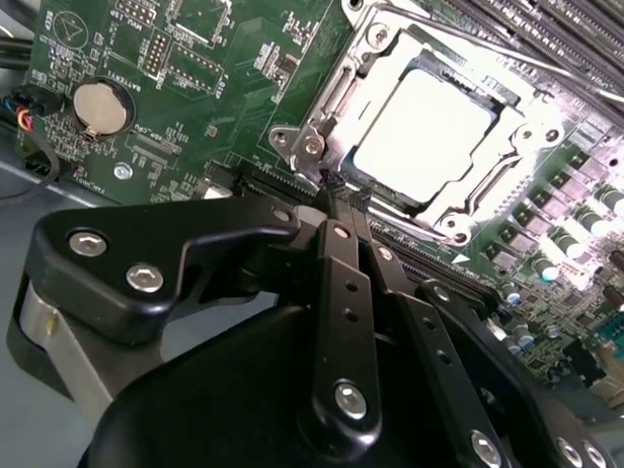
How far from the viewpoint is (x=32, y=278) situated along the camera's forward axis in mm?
70

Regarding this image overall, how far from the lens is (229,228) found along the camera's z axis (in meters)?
0.10

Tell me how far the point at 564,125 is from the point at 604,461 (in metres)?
0.13

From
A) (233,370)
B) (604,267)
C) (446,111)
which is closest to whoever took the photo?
(233,370)

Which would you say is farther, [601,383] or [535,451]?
[601,383]

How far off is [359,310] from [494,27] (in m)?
0.12

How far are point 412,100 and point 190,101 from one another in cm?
8.5

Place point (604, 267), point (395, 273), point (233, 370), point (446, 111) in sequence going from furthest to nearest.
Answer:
point (604, 267) → point (446, 111) → point (395, 273) → point (233, 370)

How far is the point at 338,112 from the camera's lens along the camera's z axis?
151 mm

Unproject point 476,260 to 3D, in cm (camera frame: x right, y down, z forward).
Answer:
(7.9, 1.3, 19.3)

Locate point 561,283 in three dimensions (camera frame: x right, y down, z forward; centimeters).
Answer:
(12.4, 2.4, 20.0)

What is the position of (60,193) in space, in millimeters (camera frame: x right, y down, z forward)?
(-107, -17, 168)

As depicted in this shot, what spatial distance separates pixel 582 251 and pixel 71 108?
22.6cm

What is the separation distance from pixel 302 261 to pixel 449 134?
0.08 metres

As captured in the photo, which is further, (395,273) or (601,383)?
(601,383)

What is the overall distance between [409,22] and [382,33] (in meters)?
0.01

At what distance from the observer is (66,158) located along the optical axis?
169 mm

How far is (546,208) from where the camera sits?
17.1 cm

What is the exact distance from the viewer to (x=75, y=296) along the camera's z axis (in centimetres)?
6.7

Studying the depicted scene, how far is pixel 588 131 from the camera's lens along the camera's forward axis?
16.0 cm

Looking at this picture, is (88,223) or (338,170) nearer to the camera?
(88,223)

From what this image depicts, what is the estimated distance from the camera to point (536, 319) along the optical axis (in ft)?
0.70

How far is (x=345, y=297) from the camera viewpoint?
8.7 centimetres
